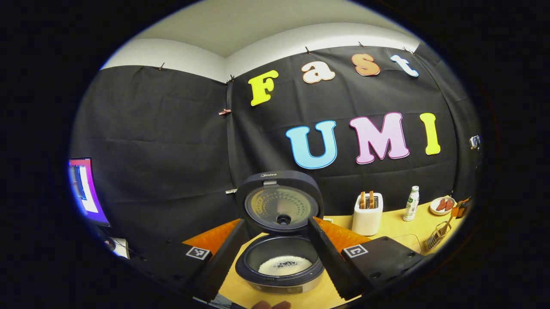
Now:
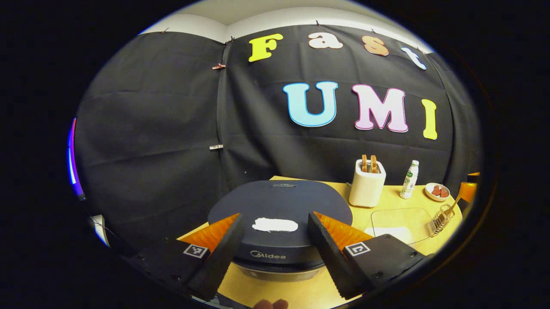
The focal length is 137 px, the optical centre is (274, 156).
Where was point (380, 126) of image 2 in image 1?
[381, 156]
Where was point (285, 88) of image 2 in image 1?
[288, 133]
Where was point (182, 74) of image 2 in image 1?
[192, 124]
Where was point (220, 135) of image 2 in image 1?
[234, 180]
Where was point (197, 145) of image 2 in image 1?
[215, 190]
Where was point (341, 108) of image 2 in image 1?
[341, 146]
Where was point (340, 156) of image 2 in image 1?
[345, 192]
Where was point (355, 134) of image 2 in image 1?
[357, 170]
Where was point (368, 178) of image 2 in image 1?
[366, 213]
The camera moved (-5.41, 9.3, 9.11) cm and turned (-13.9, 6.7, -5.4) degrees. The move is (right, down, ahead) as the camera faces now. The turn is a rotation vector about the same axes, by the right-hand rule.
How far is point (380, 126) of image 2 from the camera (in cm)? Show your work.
In image 1: (381, 156)
Lens distortion: too large to triangulate
Estimated depth ≈ 59.4 cm
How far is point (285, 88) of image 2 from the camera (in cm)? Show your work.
In image 1: (288, 133)
Lens distortion: too large to triangulate
Estimated depth ≈ 74.2 cm
